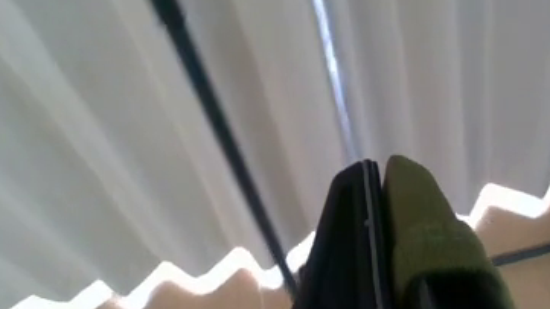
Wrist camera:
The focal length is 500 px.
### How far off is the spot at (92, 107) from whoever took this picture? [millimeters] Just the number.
833

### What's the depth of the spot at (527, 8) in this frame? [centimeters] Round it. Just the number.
78

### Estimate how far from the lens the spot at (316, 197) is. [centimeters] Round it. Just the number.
105

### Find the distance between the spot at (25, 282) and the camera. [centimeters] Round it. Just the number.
116

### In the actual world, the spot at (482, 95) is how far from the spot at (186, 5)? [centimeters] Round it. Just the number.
54

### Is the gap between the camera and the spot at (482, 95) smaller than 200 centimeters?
Yes.

